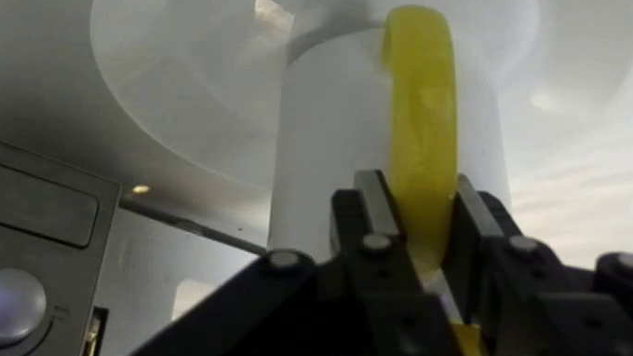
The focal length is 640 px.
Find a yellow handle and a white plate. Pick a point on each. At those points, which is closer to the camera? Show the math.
Yellow handle: at (422, 101), depth ≈ 15.9 cm
White plate: at (156, 36), depth ≈ 22.6 cm
Comparison: 15.9 < 22.6
Answer: yellow handle
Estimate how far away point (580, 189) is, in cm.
32.6
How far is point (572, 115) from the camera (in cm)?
24.7
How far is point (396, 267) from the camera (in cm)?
11.8
